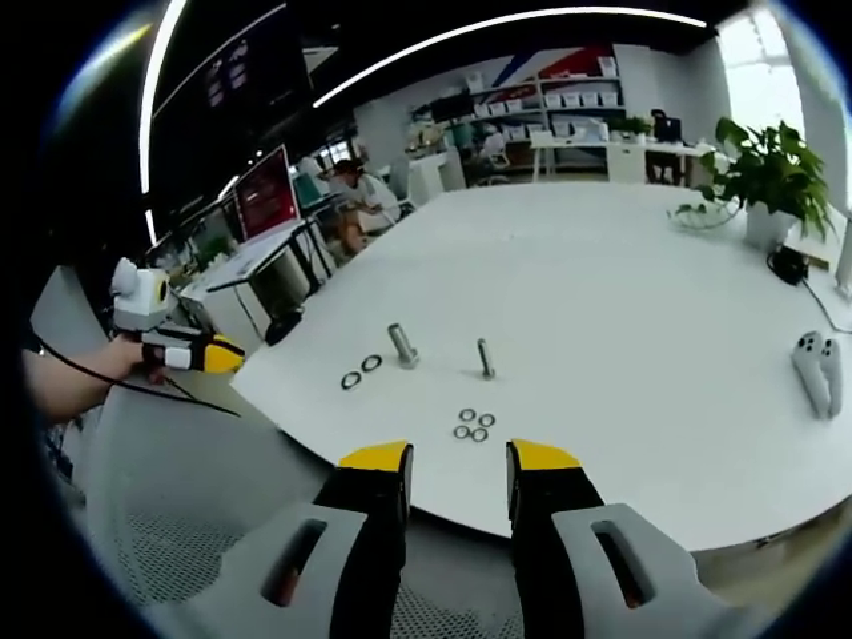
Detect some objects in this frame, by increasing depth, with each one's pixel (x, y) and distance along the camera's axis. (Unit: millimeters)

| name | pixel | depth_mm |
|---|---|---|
| metal bolt | [408, 356] | 387 |
| metal washer | [349, 381] | 405 |
| metal washer | [370, 364] | 424 |
| computer monitor | [265, 196] | 681 |
| green potted plant | [637, 128] | 1985 |
| white storage bin | [587, 99] | 3181 |
| white storage bin | [553, 100] | 3498 |
| white storage bin | [474, 81] | 3831 |

